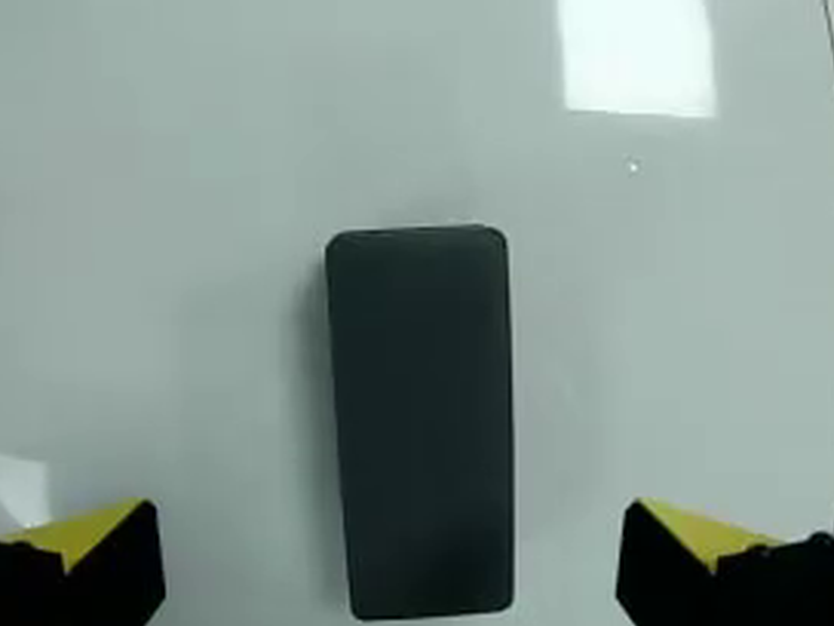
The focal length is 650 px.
From the viewpoint of this photo, the eraser is 16.6 centimeters away.
Width-wise, the eraser comes in at 4.7 centimeters.
